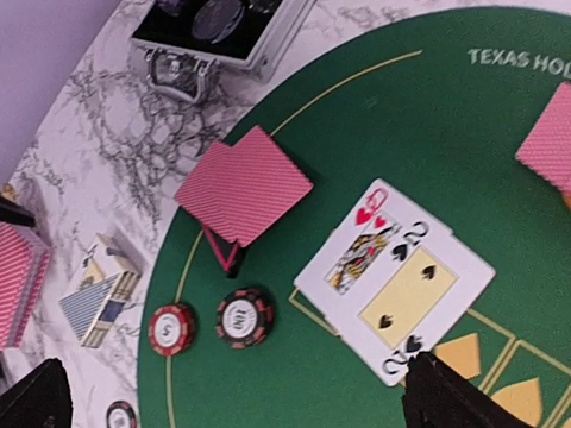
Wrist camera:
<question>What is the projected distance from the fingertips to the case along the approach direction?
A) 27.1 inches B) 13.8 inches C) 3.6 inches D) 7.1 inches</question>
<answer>B</answer>
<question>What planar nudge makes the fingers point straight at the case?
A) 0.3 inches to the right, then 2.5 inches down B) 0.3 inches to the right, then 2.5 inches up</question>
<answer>B</answer>
